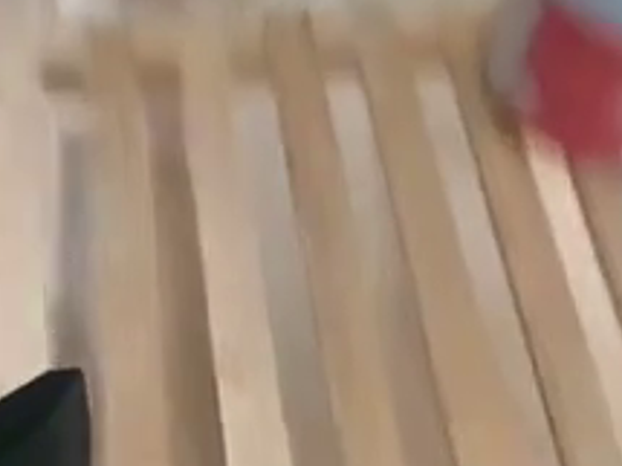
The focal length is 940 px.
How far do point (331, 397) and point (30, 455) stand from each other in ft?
0.493

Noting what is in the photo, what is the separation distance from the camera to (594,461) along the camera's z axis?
22.7cm

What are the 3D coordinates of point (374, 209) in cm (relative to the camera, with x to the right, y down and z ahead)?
(1.8, -0.6, 25.9)

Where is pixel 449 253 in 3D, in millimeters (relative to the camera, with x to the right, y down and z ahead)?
(37, 6, 253)

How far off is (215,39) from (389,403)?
12.3 centimetres

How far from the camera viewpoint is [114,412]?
0.225 metres

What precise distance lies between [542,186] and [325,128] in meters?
0.064

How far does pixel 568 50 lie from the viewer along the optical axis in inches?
9.37

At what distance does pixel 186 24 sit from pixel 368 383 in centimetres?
12.5

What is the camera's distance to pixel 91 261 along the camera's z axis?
0.801ft

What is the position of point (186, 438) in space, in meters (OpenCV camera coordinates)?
(-0.030, 0.049, 0.224)

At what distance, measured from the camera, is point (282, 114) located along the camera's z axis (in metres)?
0.271

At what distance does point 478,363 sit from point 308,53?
0.353 ft

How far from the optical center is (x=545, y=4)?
23.4 cm

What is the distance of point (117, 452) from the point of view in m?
0.220

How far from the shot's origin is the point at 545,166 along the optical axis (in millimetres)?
271

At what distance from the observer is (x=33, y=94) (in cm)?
26.8
